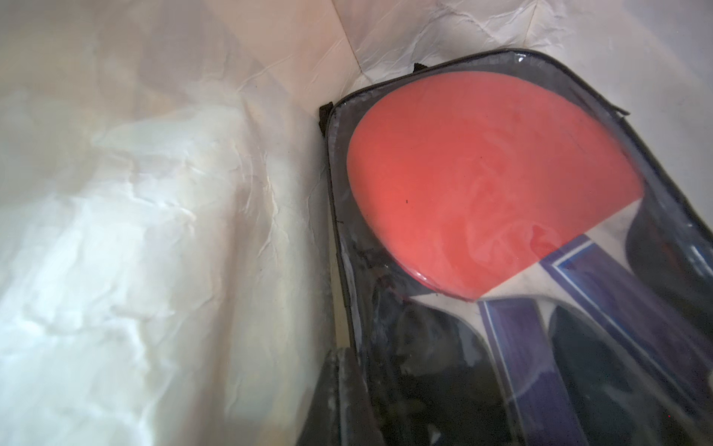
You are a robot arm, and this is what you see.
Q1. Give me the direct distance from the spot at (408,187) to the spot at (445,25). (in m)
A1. Close to 0.119 meters.

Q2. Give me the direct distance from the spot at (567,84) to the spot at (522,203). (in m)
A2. Close to 0.084 meters.

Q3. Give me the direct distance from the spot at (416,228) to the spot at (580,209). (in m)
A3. Close to 0.079 meters.

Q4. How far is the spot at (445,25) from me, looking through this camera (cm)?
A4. About 17.9 centimeters from the camera.

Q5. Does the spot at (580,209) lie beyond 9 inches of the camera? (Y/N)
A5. N

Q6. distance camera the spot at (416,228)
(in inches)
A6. It's about 5.4 inches away.

